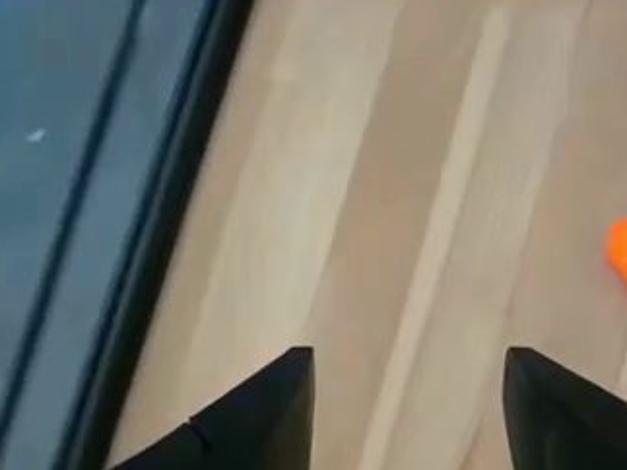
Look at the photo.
> Give the 3D distance separating pixel (563, 453) and pixel (117, 187). Use mm.
approximately 1735 mm
> Check whether the distance from the camera to pixel (544, 30) is below 200 mm. Answer yes or no.
no
> Work out how far pixel (563, 453) is from the camera's viewpoint. Use mm.
approximately 76 mm
> What's the distance from my viewpoint to pixel (567, 333) (mm)?
approximately 240 mm
> I'd like the distance from the camera to pixel (321, 234). Use mm.
approximately 314 mm
> depth from camera for pixel (274, 67)
Use mm.
approximately 362 mm
> camera to pixel (391, 335) distance pls
Use mm.
approximately 279 mm
